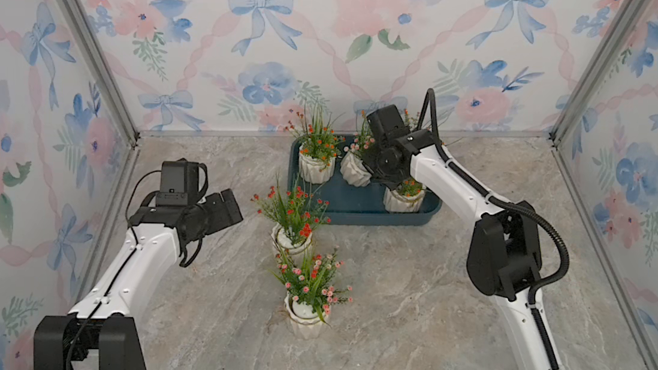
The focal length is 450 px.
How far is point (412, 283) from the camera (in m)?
0.959
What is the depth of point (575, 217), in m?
1.071
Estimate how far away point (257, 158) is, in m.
1.185
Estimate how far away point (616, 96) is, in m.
1.044
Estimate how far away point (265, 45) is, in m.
1.062
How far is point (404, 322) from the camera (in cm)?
90.8
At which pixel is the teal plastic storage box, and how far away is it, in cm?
(339, 170), 109.6 cm
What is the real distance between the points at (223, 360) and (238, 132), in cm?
61.9
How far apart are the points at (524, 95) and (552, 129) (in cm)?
17.1
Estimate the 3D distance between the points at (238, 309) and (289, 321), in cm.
13.7
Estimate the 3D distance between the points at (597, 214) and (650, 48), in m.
0.402
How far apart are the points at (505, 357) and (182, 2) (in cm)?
99.3
